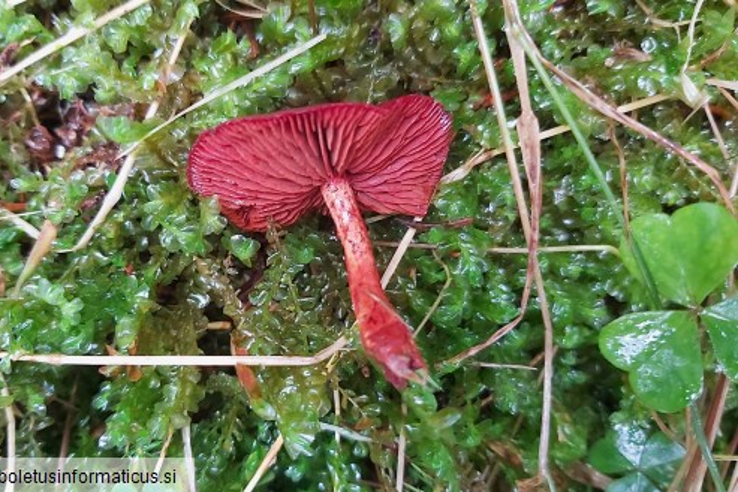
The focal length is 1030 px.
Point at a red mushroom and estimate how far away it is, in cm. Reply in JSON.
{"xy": [334, 183], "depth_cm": 16.0}
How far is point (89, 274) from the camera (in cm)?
16.5
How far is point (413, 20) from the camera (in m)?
0.16
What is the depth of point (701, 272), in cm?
15.2
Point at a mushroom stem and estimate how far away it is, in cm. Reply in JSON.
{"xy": [370, 292], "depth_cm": 15.1}
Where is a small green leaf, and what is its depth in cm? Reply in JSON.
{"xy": [657, 356], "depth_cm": 15.3}
